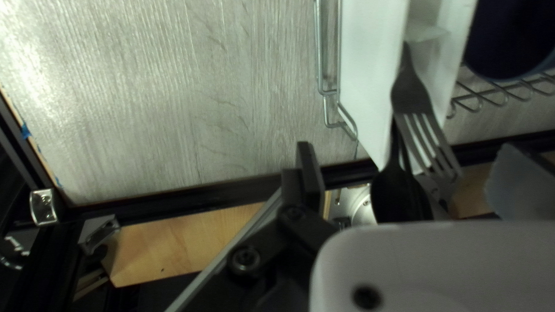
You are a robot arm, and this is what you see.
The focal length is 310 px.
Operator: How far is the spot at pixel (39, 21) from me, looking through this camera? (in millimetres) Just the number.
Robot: 218
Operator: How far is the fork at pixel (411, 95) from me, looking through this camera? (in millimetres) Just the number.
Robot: 182
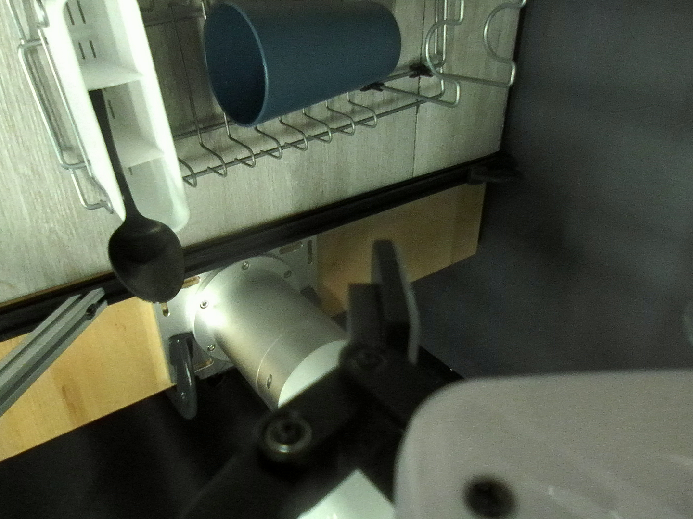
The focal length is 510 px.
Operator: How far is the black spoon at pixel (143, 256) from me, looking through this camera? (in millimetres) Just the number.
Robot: 296
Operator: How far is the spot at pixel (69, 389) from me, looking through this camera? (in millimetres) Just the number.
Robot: 481
